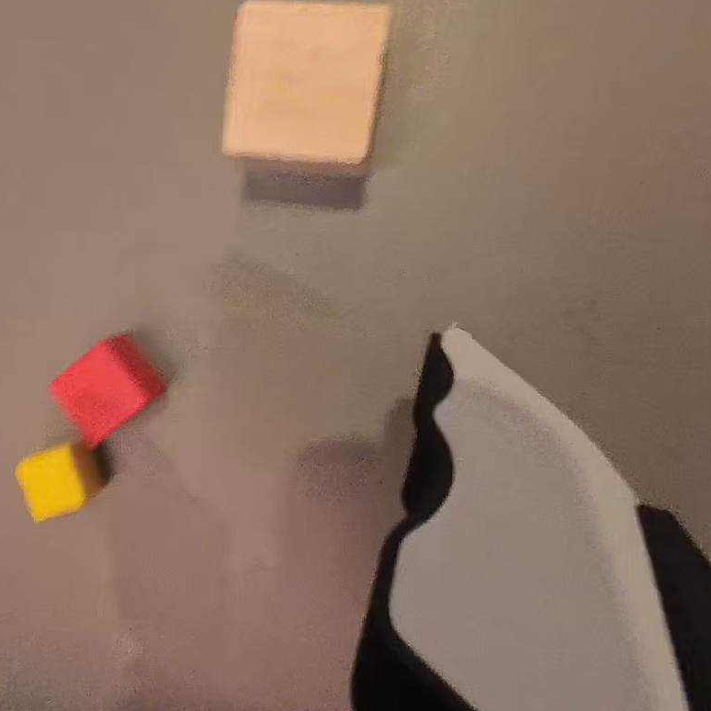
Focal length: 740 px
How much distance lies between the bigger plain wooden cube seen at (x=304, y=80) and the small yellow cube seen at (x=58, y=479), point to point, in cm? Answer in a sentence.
A straight line from the bigger plain wooden cube seen at (x=304, y=80) to the small yellow cube seen at (x=58, y=479) would be 14.7 cm long.
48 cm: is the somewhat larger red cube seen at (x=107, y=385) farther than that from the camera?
No
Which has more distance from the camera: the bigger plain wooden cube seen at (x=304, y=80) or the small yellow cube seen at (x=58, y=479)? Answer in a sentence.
Between the small yellow cube seen at (x=58, y=479) and the bigger plain wooden cube seen at (x=304, y=80), the object deeper in the scene is the small yellow cube.
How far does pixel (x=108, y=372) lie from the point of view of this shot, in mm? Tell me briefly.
Measured from the camera, pixel (x=108, y=372) is 223 mm away.
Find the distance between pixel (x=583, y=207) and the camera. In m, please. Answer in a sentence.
Seen from the camera, pixel (x=583, y=207) lies at a depth of 0.243 m.
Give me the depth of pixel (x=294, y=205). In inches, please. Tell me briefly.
Along the camera's viewing axis, pixel (x=294, y=205) is 9.6 in out.
